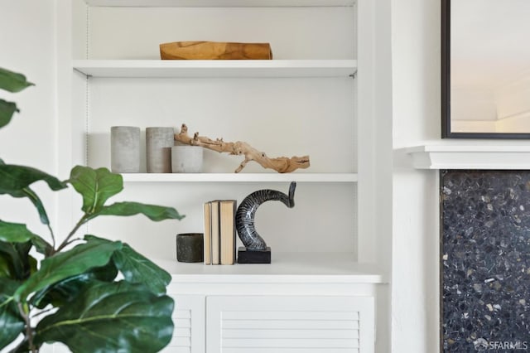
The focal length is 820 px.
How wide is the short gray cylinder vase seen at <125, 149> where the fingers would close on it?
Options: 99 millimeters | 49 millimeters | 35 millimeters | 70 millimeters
99 millimeters
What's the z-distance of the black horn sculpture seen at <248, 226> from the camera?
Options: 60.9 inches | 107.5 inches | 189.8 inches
107.5 inches
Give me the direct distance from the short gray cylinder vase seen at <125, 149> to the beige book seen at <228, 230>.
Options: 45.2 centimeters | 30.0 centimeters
45.2 centimeters
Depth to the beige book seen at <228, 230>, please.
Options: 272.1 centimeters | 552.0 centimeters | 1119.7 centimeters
272.1 centimeters
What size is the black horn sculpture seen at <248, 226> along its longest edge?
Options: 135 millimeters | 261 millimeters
261 millimeters
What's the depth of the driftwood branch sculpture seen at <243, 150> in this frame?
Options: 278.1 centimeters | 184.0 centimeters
278.1 centimeters
